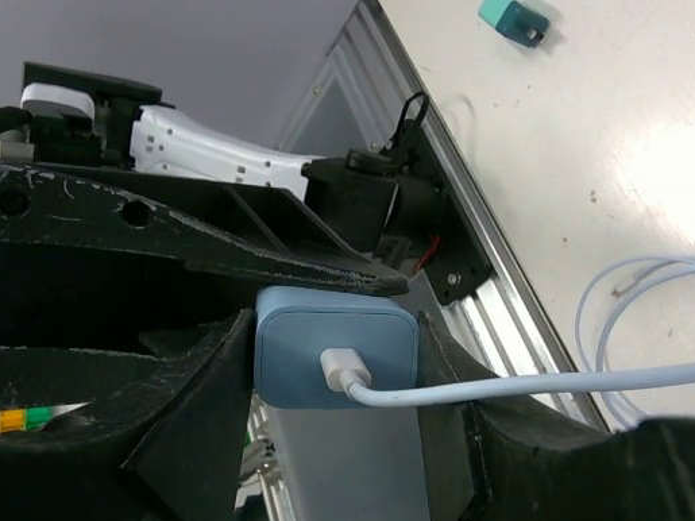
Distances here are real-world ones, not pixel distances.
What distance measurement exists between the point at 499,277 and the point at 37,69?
1.494 ft

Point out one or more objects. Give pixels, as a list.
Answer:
- pale cable (560, 381)

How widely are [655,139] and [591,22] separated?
11.3 cm

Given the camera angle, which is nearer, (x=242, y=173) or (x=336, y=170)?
(x=336, y=170)

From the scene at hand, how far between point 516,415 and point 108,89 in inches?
20.60

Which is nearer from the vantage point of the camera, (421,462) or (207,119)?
(421,462)

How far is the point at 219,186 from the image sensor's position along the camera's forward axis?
19.8 cm

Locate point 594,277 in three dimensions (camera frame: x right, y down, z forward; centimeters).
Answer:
(19.1, 1.3, 40.5)

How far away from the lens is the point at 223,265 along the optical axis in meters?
0.155

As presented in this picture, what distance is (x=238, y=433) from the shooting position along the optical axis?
11.8cm

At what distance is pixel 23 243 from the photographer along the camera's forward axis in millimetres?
154

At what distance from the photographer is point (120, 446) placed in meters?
0.062

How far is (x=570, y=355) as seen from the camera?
421 millimetres

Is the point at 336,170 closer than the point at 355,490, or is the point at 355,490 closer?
the point at 336,170

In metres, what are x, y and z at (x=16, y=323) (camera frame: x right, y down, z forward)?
(-0.098, 0.019, 0.158)

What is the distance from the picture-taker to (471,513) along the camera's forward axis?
7.2cm

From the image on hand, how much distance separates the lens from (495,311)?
47.5 centimetres

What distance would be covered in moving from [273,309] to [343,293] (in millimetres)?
25
